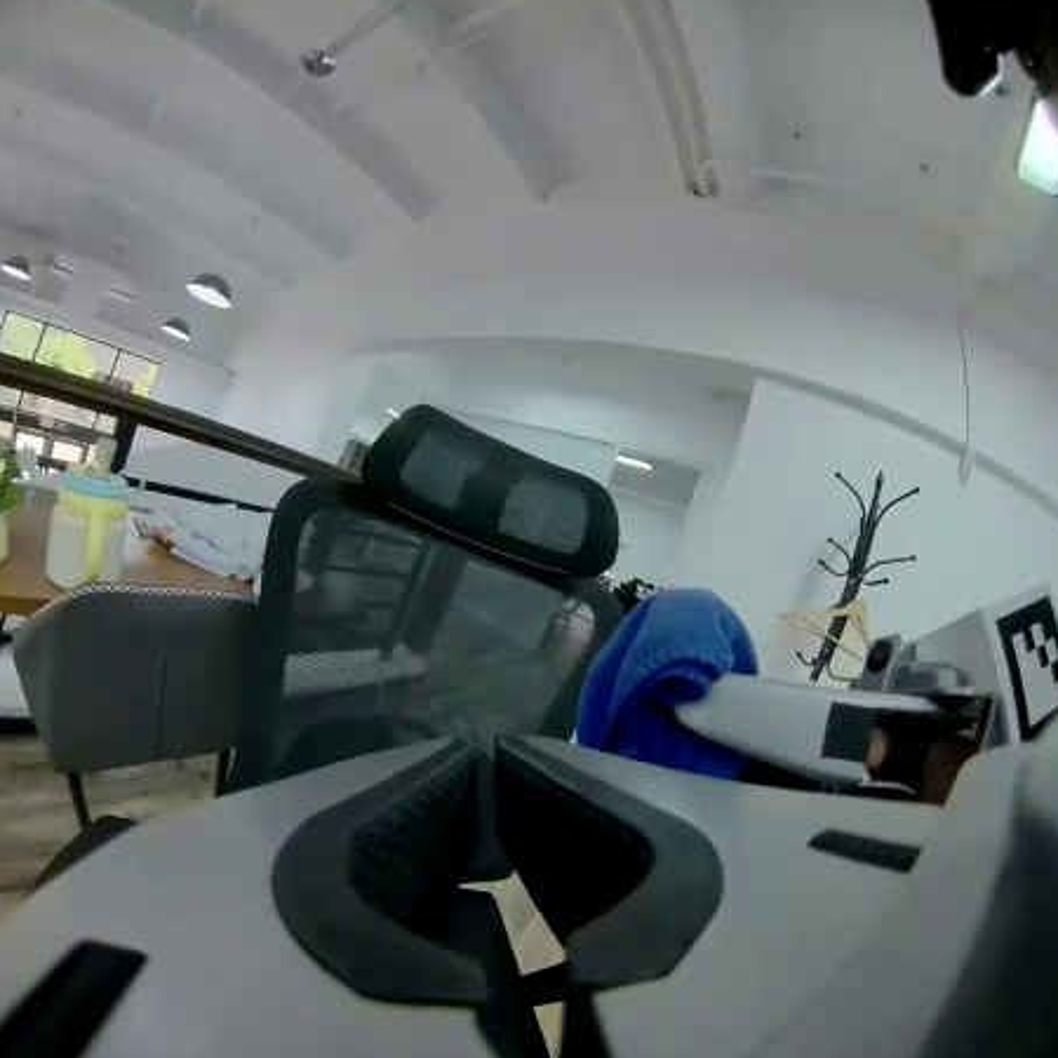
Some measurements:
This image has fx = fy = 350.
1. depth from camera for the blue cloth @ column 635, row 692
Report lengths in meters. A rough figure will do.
About 0.12 m.
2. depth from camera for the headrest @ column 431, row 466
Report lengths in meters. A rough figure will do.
About 0.45 m.
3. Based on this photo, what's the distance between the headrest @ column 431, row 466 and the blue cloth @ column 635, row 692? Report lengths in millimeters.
Around 396 mm, point to point.
